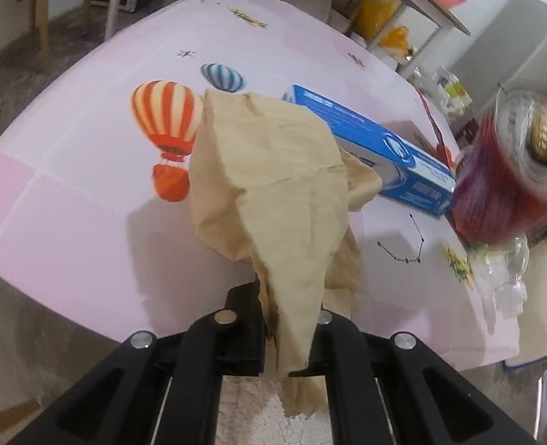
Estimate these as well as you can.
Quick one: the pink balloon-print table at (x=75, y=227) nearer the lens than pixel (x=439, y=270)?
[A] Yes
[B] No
[A]
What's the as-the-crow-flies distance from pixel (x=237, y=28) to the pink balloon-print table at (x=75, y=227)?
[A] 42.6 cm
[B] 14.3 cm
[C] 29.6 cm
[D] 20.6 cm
[C]
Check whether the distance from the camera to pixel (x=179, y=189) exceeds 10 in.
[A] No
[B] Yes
[A]
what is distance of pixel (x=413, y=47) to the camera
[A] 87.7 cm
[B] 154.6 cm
[B]
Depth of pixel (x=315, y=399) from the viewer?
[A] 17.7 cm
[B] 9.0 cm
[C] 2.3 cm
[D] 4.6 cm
[B]
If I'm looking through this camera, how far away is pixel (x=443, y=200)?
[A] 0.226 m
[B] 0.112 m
[A]
